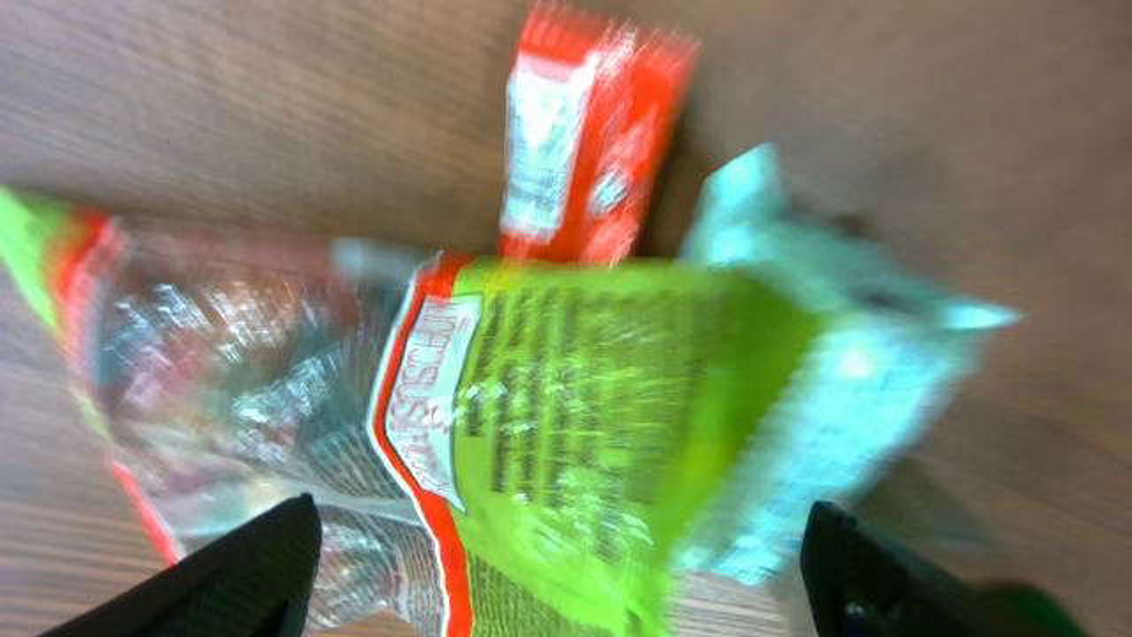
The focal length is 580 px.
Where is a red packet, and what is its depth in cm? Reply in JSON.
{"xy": [598, 73], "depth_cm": 12.1}
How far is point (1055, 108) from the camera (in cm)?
15.2
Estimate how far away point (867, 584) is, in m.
0.075
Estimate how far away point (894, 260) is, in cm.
16.6
